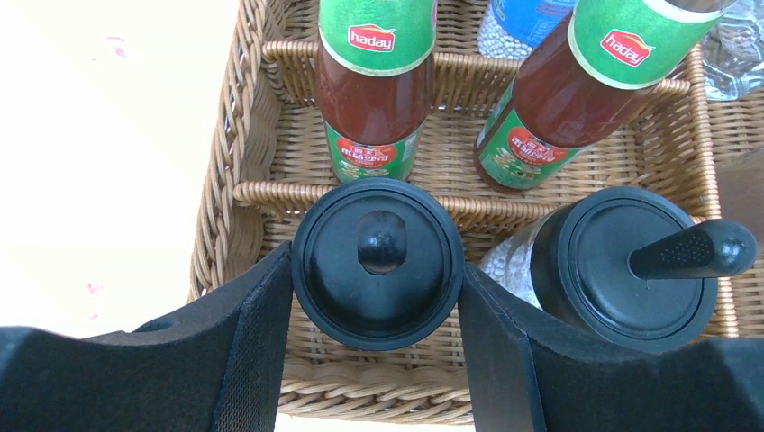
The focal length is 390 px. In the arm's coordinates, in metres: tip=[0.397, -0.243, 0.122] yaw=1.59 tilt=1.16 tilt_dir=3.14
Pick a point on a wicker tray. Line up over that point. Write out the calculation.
Wicker tray: at (402, 386)
Going straight down, the gripper lands at: (387, 268)
Gap right in the picture ≈ 0.010 m
Gap up in the picture ≈ -0.048 m
Picture right, in the arm's axes = (cos(yaw), sin(yaw)) = (cos(1.59), sin(1.59)) = (-0.019, 1.000)
Picture up, in the arm's axes = (-sin(yaw), cos(yaw)) = (-1.000, -0.019)
Move = gap right × picture right + gap up × picture up = 0.010 × (-0.019, 1.000) + (-0.048) × (-1.000, -0.019) = (0.048, 0.011) m
New position = tip + move = (0.397, -0.243) + (0.048, 0.011) = (0.445, -0.232) m
Distance to move = √(0.048² + 0.011²) = 0.049 m
Lined up before moving (within 0.02 m)? 0.049 ≥ 0.02, so no
